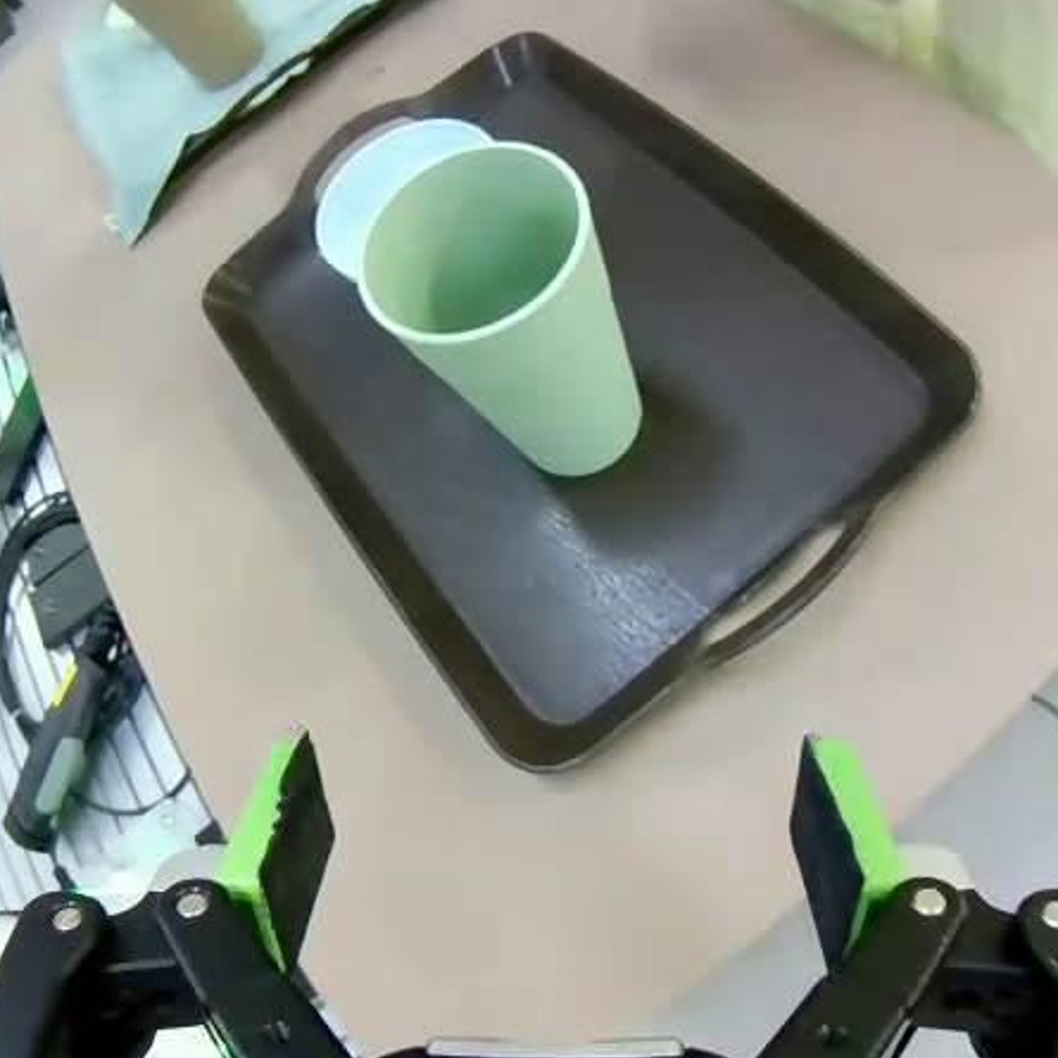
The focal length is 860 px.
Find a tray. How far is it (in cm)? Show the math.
Location: (804, 386)
Endpoints: (344, 525), (804, 212)
Size in pixels = sqrt((804 - 344)**2 + (525 - 212)**2) = 556 px
Physical size ~ 28.7 cm
Distance = focal length * physical size / size in pixels = 860 * 28.7 / 556 = 44.4 cm
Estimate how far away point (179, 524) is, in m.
0.498
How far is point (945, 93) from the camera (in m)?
0.438
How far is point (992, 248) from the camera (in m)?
0.403
